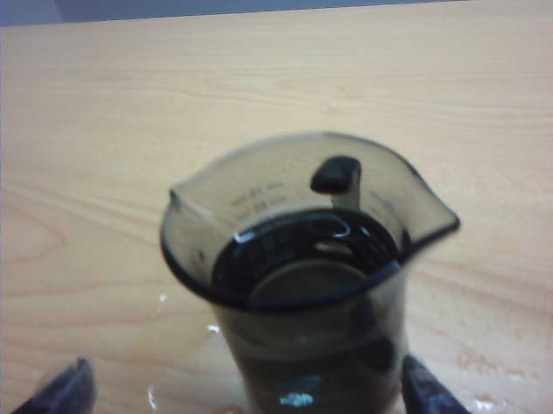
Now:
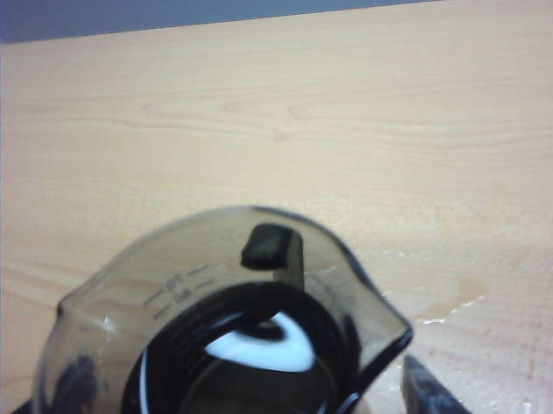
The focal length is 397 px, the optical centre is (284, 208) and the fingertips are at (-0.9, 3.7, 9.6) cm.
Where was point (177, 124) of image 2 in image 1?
[236, 96]
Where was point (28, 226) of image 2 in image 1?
[104, 171]
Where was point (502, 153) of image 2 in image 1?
[543, 135]
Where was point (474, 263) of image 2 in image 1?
[509, 223]
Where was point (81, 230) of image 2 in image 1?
[151, 177]
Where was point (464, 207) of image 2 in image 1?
[502, 177]
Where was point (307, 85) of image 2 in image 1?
[358, 68]
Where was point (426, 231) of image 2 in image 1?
[466, 195]
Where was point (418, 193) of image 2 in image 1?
[461, 164]
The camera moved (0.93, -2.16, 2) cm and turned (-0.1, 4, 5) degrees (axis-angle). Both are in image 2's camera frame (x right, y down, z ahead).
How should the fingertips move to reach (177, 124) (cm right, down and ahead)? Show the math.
Match in image 1: (236, 96)
Lens distortion: small
Corrected for the turn = (236, 96) rotated by (0.1, -4, -5) degrees = (198, 100)
Shift in y = 100 - 124 = -24 px
Pixels from centre = 100 - 208 = -108 px
Depth = (focal length · move down - pixels from centre · move ahead) / shift = (397 · (-2.16) - (-108) · 2) / (-24) = (-857.52 - (-216)) / (-24) = -641.52 / (-24) = 26.7 cm
Right of the camera = (x - centre x) · depth / focal length = (177 - 284) · 26.7 / 397 = -7.2 cm
Down from the camera = (y - centre y) · depth / focal length = (124 - 208) · 26.7 / 397 = -5.6 cm
From the fingertips = (right, down, depth) - fingertips = (-7.2, -5.6, 26.7) - (-0.9, 3.7, 9.6) = (-6.3, -9.3, 17.1) cm
Between the fingers? no
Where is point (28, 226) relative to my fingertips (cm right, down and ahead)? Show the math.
Match in image 1: (104, 171)
Lens distortion: small
Corrected for the turn = (104, 171) rotated by (0.1, -4, -5) degrees = (67, 187)
Shift in x = 67 - 28 = 39 px
Pixels from centre = 67 - 284 = -217 px
Depth = (focal length · move right - pixels from centre · move ahead) / shift = (397 · 0.93 - (-217) · 2) / 39 = (369.21 - (-434)) / 39 = 803.21 / 39 = 20.6 cm
Right of the camera = (x - centre x) · depth / focal length = (28 - 284) · 20.6 / 397 = -13.3 cm
Down from the camera = (y - centre y) · depth / focal length = (226 - 208) · 20.6 / 397 = 0.9 cm
From the fingertips = (right, down, depth) - fingertips = (-13.3, 0.9, 20.6) - (-0.9, 3.7, 9.6) = (-12.4, -2.8, 11.0) cm
Between the fingers? no
